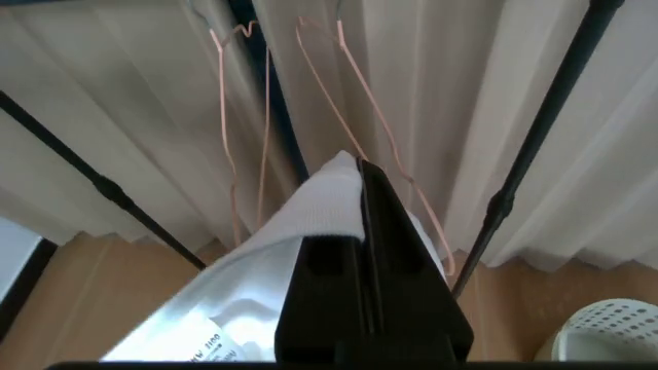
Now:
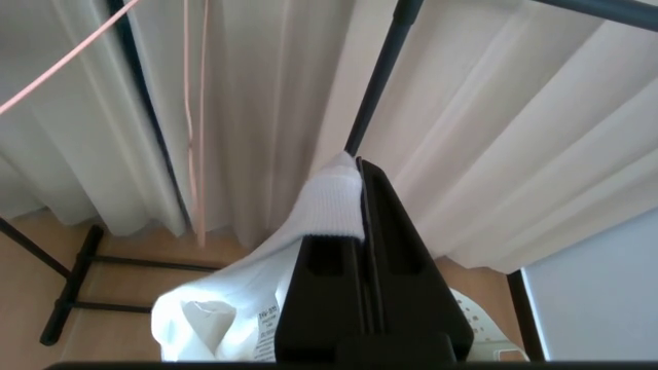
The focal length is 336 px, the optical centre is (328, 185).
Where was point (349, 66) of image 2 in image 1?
[495, 67]
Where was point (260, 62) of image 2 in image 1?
[393, 84]
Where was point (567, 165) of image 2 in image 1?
out of view
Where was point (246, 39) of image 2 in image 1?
[379, 66]
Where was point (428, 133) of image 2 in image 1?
[604, 121]
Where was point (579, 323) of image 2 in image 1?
out of view
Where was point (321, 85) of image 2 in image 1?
[461, 94]
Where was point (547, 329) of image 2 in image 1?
out of view
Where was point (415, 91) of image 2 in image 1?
[581, 76]
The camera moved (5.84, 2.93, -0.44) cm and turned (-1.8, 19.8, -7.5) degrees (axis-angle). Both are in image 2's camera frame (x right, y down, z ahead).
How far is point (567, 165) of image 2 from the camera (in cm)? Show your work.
Same point in image 1: out of view, so can't triangulate
Depth ≈ 82.8 cm
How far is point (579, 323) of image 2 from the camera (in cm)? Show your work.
Same point in image 1: out of view, so can't triangulate
Depth ≈ 114.6 cm
